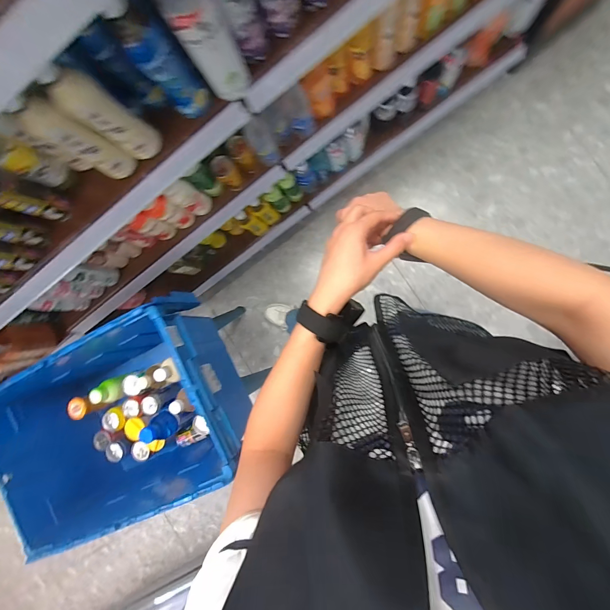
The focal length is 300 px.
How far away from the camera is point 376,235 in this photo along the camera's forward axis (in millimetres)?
404

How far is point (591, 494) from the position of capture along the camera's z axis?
0.139 metres

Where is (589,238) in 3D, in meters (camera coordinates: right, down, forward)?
(1.043, -0.242, 1.103)

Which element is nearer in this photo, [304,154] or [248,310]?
[304,154]

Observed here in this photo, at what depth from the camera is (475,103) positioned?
1127 millimetres

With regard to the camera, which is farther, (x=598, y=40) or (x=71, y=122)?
(x=598, y=40)

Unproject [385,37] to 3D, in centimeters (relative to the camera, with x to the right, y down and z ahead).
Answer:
(18.9, -62.9, 70.7)

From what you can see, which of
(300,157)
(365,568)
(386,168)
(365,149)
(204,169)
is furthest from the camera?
(386,168)

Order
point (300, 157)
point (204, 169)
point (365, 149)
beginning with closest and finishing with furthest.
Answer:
point (204, 169) → point (300, 157) → point (365, 149)

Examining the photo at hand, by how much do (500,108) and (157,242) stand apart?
1.315m

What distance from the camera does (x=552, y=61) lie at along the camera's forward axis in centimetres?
106.5

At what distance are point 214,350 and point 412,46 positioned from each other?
0.970m

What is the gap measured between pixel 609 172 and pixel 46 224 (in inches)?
68.48

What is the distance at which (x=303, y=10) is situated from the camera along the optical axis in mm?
514

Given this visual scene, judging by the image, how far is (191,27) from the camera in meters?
0.420

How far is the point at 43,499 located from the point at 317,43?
1.254 m

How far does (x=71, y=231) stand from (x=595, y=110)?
169.2 cm

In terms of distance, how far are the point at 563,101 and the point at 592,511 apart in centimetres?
149.8

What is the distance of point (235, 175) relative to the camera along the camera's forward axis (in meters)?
0.830

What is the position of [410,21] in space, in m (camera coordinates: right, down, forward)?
(0.247, -0.662, 0.703)

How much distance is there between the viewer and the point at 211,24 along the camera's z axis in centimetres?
43.0

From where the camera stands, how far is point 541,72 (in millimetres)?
1077

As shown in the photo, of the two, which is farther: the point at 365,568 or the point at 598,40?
the point at 598,40
